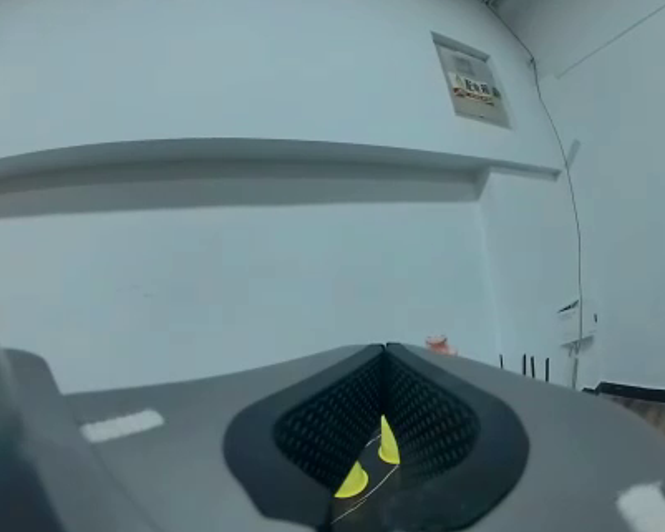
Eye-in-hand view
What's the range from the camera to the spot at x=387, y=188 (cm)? 91.3 centimeters
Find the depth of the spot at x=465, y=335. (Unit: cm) 95.7 centimeters
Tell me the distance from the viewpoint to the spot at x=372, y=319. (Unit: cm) 86.8 centimeters
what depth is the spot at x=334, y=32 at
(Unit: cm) 72.1 centimeters
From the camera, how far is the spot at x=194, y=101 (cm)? 60.9 centimeters
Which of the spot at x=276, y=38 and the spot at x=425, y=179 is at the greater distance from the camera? the spot at x=425, y=179
